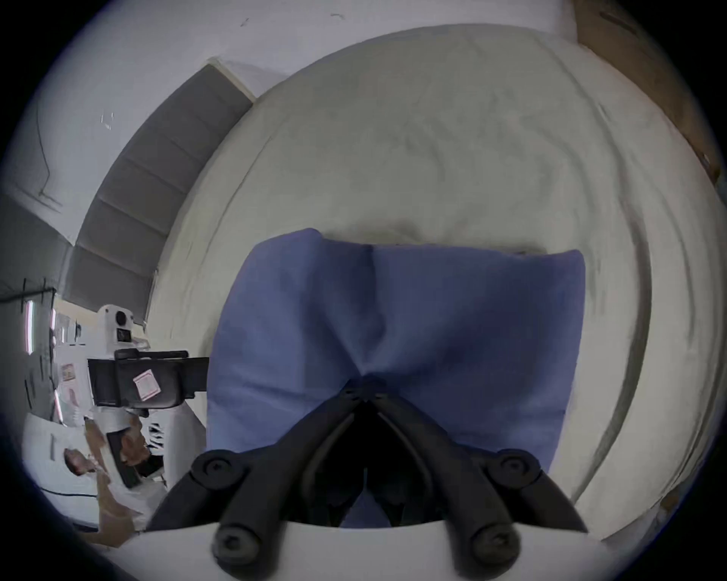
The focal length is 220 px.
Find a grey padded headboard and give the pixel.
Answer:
[158, 188]

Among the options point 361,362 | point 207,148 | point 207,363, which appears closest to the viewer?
point 361,362

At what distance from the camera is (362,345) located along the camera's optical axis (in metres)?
0.121

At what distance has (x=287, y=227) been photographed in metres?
0.192

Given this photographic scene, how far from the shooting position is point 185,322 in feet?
0.833

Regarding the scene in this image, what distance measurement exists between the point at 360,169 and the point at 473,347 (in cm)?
16.7

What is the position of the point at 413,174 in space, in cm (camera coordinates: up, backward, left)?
(8.9, -14.7, -3.8)

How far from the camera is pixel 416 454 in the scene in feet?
0.172

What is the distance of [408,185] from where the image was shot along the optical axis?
0.479 ft

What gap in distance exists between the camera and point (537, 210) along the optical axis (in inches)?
3.97

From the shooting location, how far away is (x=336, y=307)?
128 mm

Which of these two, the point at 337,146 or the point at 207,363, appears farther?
the point at 337,146

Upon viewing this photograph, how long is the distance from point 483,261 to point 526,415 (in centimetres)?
8.8

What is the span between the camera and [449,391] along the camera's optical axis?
0.326 feet

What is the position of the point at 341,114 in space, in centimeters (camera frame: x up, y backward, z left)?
(23.8, -22.6, 2.9)

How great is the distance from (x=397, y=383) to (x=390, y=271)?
64 millimetres

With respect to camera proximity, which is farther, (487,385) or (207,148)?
(207,148)

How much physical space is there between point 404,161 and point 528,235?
0.365 ft
